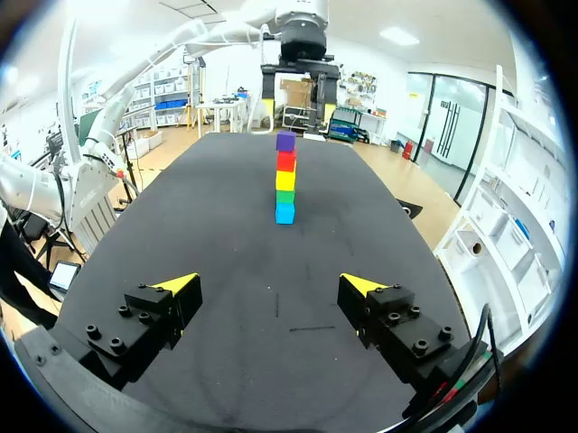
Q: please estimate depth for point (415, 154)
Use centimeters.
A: 331.3 cm
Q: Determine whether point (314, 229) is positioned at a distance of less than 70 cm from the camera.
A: Yes
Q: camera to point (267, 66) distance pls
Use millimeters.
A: 252 mm
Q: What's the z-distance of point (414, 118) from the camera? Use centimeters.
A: 320.1 cm
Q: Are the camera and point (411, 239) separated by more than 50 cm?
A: No
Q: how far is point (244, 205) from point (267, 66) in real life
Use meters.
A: 0.270 m
